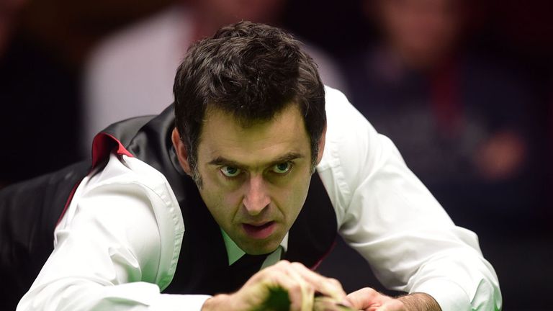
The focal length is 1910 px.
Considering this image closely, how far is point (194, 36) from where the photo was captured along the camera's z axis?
827cm

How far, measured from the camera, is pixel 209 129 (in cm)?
438

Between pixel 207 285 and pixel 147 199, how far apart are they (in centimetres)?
49

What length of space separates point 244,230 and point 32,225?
110 cm

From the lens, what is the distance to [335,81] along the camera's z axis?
837 centimetres

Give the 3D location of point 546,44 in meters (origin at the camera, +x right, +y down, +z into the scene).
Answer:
(1.23, -0.51, 8.75)

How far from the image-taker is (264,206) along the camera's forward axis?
4336mm

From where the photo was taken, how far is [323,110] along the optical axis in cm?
470

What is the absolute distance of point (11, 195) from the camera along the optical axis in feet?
19.3

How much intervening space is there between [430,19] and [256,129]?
4333 mm

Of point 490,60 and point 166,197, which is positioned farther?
point 490,60

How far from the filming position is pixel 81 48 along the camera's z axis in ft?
27.3

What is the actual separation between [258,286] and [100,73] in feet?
16.4

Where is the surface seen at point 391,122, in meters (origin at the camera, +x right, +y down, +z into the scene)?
(0.50, -0.15, 8.37)

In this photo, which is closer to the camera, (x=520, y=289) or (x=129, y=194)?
(x=129, y=194)

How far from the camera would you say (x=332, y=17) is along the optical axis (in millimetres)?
8703

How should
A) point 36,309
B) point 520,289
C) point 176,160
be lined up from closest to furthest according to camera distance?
point 36,309 → point 176,160 → point 520,289

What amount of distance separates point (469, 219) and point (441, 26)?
0.90 metres

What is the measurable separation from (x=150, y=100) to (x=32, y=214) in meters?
2.84

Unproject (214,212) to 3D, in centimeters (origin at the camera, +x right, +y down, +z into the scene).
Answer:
(-15, 14, 463)

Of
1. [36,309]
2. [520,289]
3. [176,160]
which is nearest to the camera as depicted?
[36,309]

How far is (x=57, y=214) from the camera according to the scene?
5.26 metres

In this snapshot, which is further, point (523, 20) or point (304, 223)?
point (523, 20)
